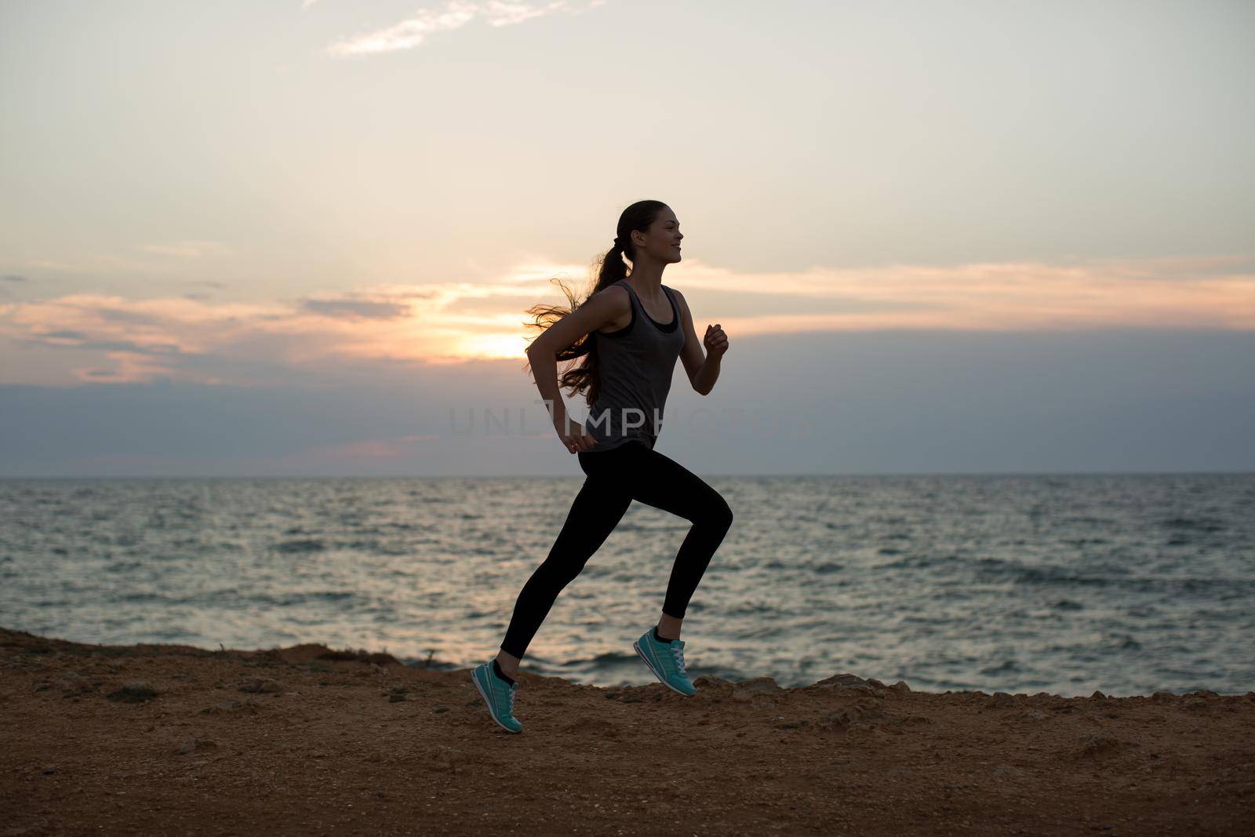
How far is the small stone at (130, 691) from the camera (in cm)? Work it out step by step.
Edge pixels: (107, 694), (159, 694)
Physical span: about 27.9 cm
Span in the image = 159 - 107 = 52 px
Focal length: about 940 px
Depth = focal length * physical span / span in the image = 940 * 27.9 / 52 = 504.3 cm
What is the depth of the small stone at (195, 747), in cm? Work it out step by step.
Edge pixels: (177, 748), (216, 744)
Physical span: about 17.2 cm
Span in the image = sqrt((216 - 177)^2 + (748 - 744)^2) = 39 px
Depth = focal length * physical span / span in the image = 940 * 17.2 / 39 = 414.6 cm
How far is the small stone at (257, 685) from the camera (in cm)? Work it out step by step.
Edge pixels: (237, 688), (281, 687)
Physical span: about 24.7 cm
Span in the image = sqrt((281 - 237)^2 + (688 - 687)^2) = 44 px
Depth = focal length * physical span / span in the image = 940 * 24.7 / 44 = 527.7 cm
